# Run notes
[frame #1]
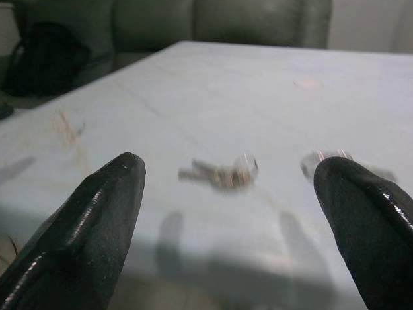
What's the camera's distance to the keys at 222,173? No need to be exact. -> 10 in
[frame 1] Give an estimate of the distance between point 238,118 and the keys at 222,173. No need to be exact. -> 5 in
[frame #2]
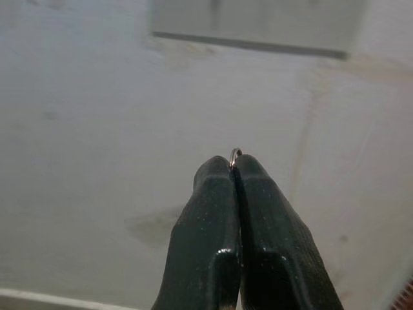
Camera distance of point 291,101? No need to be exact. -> 17 in
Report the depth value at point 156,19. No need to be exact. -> 15 in
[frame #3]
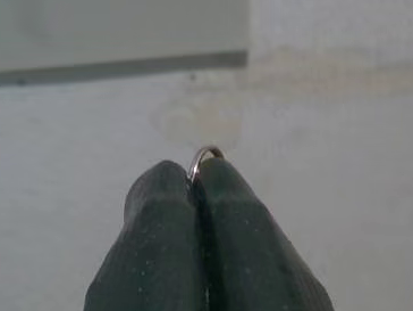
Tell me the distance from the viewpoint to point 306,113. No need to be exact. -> 10 in
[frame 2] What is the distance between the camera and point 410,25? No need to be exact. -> 14 in
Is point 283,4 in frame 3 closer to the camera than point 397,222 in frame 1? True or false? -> false
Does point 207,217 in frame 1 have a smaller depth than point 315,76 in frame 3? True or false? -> true
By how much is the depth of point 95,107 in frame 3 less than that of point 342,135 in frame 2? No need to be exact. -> 8 in
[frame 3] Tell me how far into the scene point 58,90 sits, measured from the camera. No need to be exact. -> 9 in
